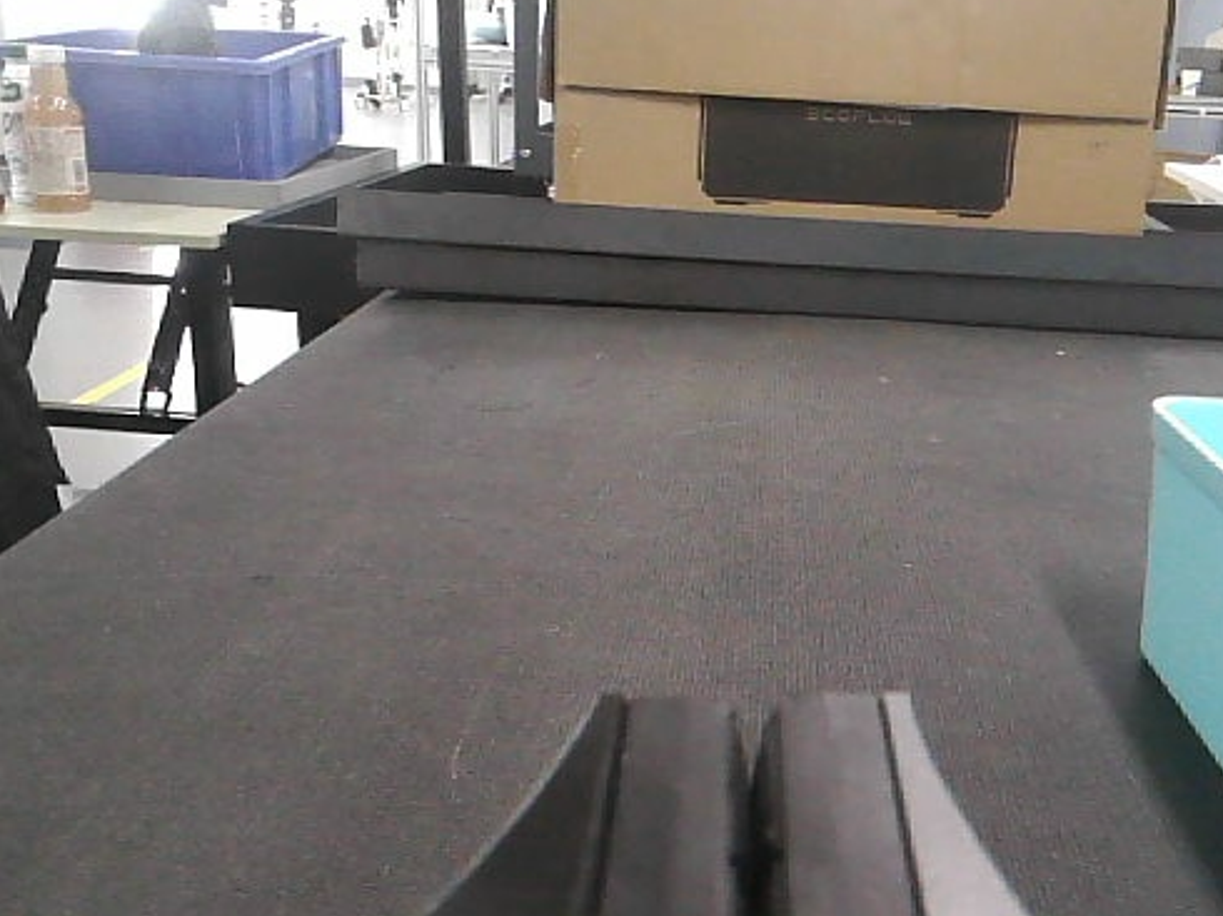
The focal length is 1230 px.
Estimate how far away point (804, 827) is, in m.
0.088
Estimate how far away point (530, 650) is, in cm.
46.6
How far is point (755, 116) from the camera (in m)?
0.951
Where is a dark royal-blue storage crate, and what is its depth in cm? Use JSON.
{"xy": [195, 103], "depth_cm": 149.0}
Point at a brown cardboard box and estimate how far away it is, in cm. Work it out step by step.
Pixel: (857, 68)
Opposite edges: (555, 55), (1163, 91)
Apparent size = sqrt((1163 - 555)**2 + (91 - 55)**2) = 609 px
Real size ~ 46.6 cm
Distance = focal length * real size / apparent size = 1230 * 46.6 / 609 = 94.1 cm
